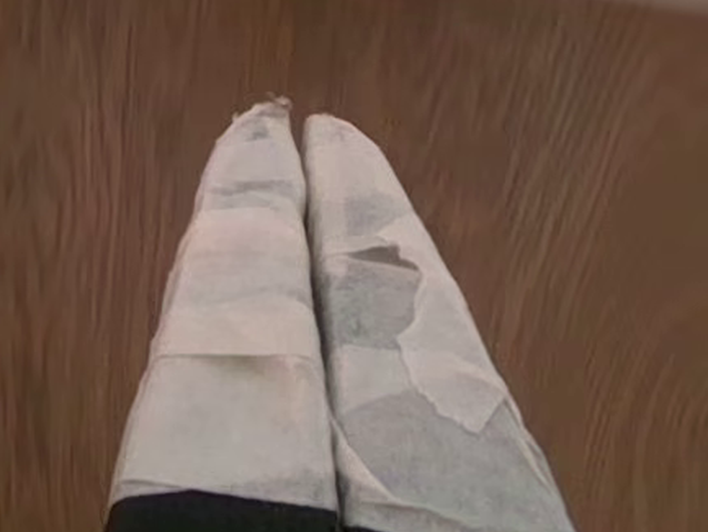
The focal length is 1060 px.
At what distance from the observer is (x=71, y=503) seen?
668 millimetres

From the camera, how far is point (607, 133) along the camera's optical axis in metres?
0.767

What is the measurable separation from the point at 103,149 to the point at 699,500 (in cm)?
46.1

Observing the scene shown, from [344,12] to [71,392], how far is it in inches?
12.75

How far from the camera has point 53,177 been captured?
0.693m

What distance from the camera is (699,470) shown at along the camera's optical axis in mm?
751

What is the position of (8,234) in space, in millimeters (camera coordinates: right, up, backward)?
(-231, 21, -683)

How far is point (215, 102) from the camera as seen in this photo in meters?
0.719

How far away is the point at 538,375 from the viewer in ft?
2.416

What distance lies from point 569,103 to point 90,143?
0.336 meters

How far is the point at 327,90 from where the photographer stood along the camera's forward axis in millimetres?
733

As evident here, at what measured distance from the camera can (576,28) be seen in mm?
773

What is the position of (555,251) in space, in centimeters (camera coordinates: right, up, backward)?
(13.4, 1.1, -74.9)

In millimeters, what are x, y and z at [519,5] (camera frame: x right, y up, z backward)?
(115, 187, -769)

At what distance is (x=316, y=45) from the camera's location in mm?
740
